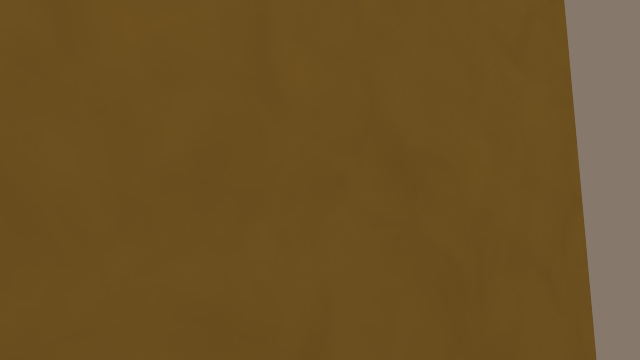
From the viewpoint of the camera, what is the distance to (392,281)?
2086 millimetres

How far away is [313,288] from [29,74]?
101.0cm

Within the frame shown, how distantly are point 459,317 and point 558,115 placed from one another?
1.384m

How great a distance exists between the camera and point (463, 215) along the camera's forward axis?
7.922 ft

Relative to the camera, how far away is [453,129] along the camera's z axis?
2.482 metres

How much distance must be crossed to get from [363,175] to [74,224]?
1010 mm

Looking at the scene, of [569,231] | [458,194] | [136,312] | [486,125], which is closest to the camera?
[136,312]

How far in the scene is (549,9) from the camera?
10.649ft

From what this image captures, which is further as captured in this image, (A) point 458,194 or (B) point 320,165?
(A) point 458,194

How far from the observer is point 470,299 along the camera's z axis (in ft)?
7.680

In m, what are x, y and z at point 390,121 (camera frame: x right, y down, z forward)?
(0.269, -0.223, 2.240)

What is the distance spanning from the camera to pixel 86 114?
59.35 inches

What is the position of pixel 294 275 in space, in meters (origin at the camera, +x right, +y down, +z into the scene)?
(-0.079, 0.297, 1.823)

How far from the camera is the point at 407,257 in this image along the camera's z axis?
215.8 cm

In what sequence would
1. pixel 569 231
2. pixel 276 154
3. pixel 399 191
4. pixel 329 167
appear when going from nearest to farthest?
pixel 276 154, pixel 329 167, pixel 399 191, pixel 569 231

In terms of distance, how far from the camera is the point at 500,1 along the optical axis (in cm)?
292.8

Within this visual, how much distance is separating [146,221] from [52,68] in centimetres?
45.2

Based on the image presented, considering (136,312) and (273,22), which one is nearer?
(136,312)

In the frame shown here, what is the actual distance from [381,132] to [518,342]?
1.100 metres

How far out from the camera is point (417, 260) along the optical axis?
2.189 metres

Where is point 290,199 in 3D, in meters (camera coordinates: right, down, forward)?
(-0.094, 0.062, 1.869)

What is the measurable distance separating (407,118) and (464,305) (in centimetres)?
77.0
